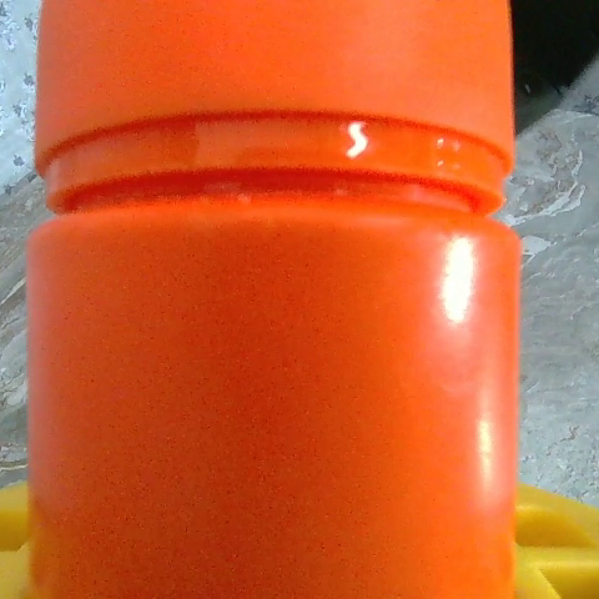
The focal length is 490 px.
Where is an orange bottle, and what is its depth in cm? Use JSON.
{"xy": [273, 273], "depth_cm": 4.5}
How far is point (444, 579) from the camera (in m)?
0.048
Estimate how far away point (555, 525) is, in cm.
6.5
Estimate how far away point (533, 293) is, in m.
0.380
